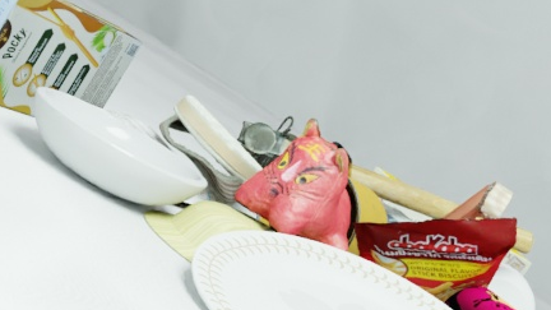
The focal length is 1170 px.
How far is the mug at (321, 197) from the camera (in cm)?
110.0
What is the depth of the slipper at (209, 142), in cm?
112.5
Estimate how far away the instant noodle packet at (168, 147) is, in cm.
106.4
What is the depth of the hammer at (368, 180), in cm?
122.0
